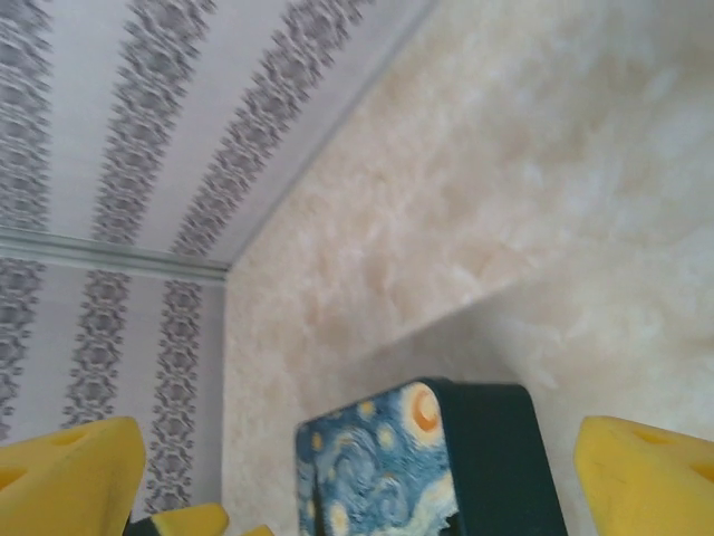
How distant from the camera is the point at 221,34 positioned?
1.477ft

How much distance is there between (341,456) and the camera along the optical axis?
288 mm

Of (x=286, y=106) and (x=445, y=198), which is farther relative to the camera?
(x=286, y=106)

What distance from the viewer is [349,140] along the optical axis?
1.660ft

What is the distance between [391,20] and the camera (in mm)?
444

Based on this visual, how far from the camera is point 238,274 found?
802mm

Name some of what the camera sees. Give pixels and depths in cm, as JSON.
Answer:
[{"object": "starry night box", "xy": [469, 447], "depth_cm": 21.5}]

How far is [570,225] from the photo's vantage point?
0.256 metres

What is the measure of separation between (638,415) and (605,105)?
169mm

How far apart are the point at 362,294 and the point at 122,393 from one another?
0.540 metres

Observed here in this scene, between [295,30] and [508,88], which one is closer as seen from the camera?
[508,88]

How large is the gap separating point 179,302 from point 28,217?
0.281m

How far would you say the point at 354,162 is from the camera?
49.0cm

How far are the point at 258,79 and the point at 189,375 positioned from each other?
550 mm

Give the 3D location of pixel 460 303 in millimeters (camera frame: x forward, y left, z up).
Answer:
(323, -76, -22)

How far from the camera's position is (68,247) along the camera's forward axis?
2.513ft

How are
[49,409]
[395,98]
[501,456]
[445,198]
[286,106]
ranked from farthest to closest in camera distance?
1. [49,409]
2. [286,106]
3. [395,98]
4. [445,198]
5. [501,456]

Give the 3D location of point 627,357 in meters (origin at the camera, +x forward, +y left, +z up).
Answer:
(0.219, -0.136, -0.043)
